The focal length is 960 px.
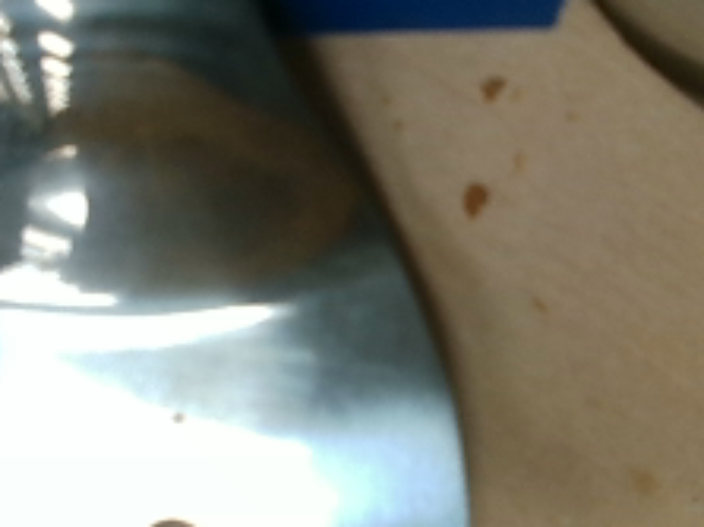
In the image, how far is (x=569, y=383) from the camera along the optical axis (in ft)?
0.30

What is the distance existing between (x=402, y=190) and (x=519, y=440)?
2.7 cm

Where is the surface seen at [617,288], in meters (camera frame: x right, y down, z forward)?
(0.024, 0.002, 0.089)

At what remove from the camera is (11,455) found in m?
0.08

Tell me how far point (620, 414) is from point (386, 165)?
0.109 ft

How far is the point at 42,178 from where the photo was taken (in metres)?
0.08

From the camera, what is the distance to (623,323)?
9.0 cm

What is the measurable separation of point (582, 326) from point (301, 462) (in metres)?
0.03

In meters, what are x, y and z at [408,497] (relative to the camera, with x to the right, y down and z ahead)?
(0.005, 0.020, 0.082)

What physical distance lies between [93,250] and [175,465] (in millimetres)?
19

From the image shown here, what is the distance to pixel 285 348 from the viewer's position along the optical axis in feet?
0.26

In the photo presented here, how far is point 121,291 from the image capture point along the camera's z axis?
0.258 feet

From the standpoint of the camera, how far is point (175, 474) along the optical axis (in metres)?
0.08

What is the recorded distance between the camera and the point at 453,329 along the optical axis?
8.7cm

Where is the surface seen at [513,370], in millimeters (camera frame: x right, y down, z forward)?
(15, 10, 90)

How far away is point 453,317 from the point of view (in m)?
0.09
